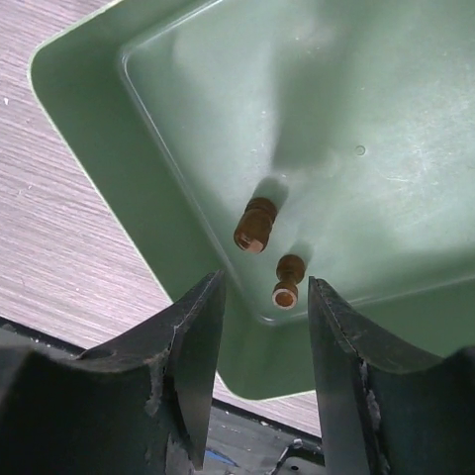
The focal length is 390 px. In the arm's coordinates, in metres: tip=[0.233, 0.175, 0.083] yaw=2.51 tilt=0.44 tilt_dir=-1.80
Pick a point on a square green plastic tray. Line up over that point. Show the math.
Square green plastic tray: at (412, 131)
Spot straight below the gripper: (290, 212)
Gap right in the image ~ 0.057 m
Gap up in the image ~ 0.046 m
Image right, in the arm's axes = (cos(yaw), sin(yaw)) = (cos(2.51), sin(2.51)) = (-0.807, 0.590)
Image up, in the arm's axes = (-sin(yaw), cos(yaw)) = (-0.590, -0.807)
Move = gap right * image right + gap up * image up = 0.057 * (-0.807, 0.590) + 0.046 * (-0.590, -0.807) = (-0.073, -0.003) m
Target = tip + move = (0.233, 0.175) + (-0.073, -0.003) = (0.160, 0.172) m
Length of the move = sqrt((-0.073)**2 + (-0.003)**2) = 0.073 m
Lined up before moving (within 0.02 m)? 0.073 >= 0.02, so no
